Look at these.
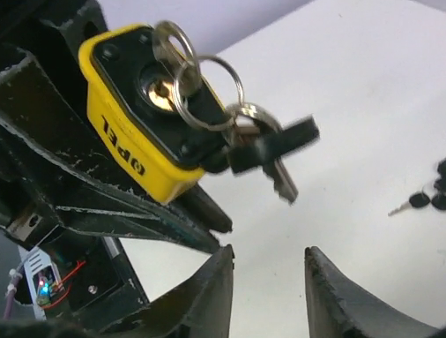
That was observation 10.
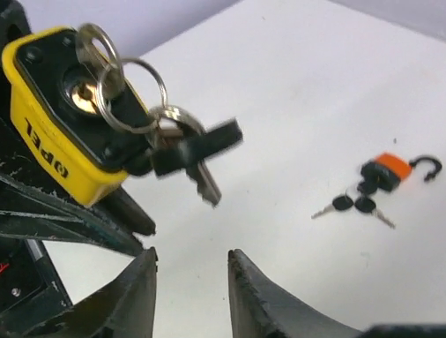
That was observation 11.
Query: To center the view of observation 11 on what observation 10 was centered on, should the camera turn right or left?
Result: Left.
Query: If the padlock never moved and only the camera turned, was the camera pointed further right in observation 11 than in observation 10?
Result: Yes.
